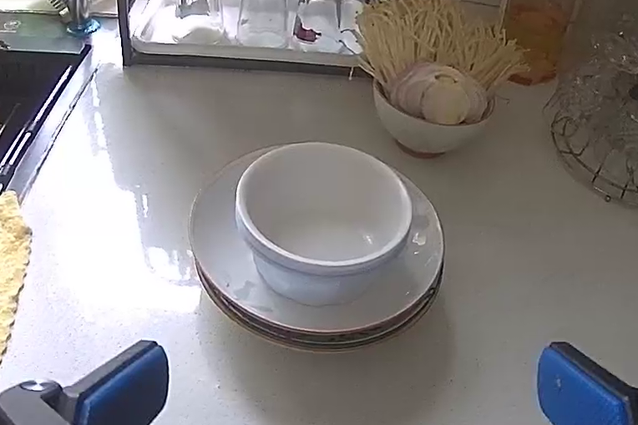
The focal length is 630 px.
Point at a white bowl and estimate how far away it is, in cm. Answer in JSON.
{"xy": [321, 213], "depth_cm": 47.3}
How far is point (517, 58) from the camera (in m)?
0.594
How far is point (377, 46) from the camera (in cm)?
57.1
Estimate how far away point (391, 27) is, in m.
0.568
